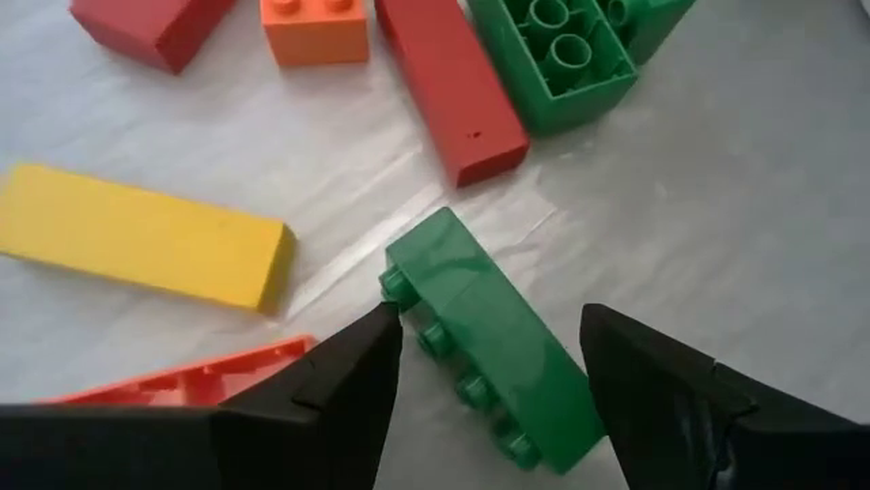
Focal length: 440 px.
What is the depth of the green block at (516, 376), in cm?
9.8
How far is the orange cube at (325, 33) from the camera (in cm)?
13.8
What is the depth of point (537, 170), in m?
0.15
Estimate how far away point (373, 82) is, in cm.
15.4
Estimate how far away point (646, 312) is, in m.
0.14
